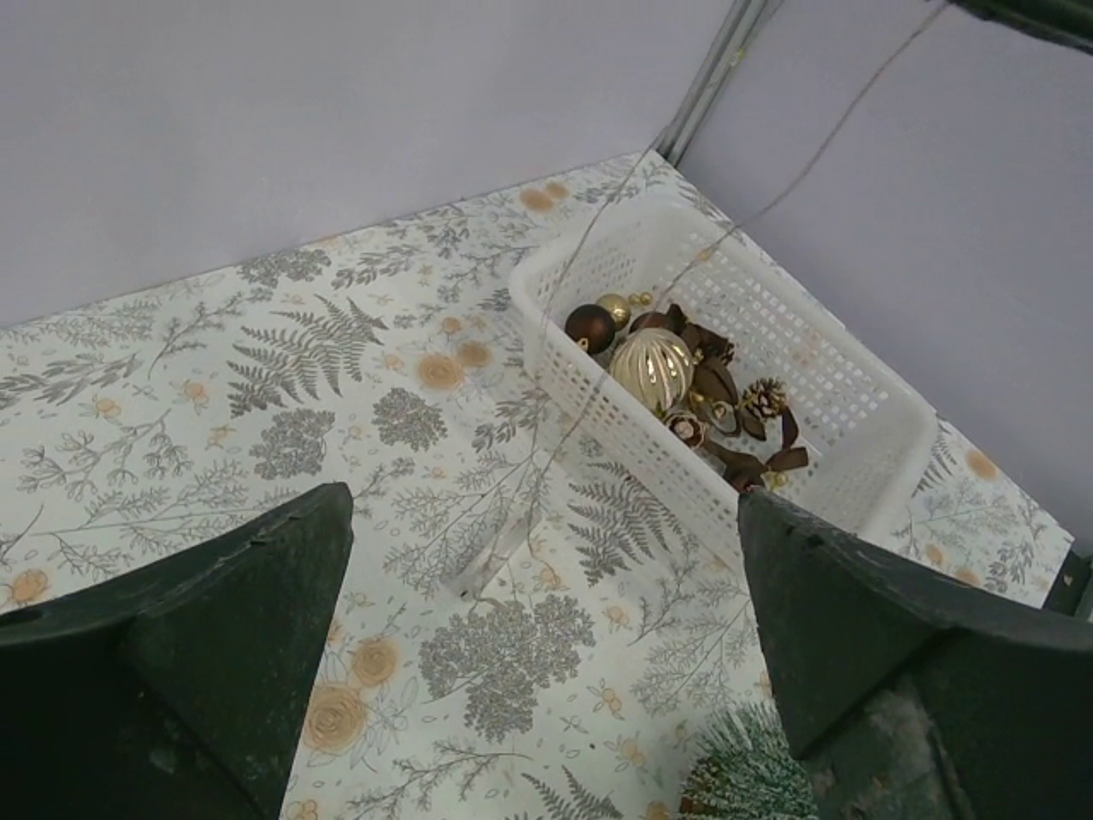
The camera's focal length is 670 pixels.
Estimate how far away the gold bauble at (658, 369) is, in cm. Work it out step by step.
Real size ≈ 7.0 cm
Edge pixels: (628, 338), (684, 395)
Size in pixels = √((684 - 628)² + (395 - 338)²) = 80 px
Depth = focal length · real size / size in pixels = 670 · 7.0 / 80 = 58.6 cm
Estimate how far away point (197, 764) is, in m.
0.09
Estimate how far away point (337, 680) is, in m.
0.42
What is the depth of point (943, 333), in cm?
78.6
